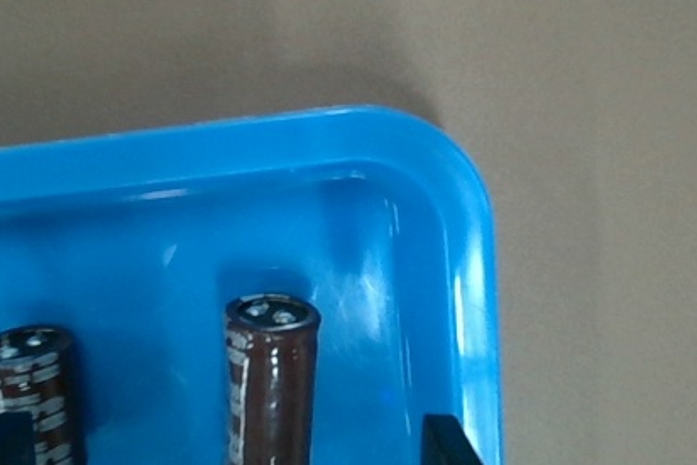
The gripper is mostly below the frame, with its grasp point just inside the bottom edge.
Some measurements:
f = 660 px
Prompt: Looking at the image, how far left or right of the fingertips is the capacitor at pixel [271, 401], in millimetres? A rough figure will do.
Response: 11 mm to the right or so.

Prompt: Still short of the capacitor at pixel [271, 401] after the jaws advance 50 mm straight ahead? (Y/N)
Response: N.

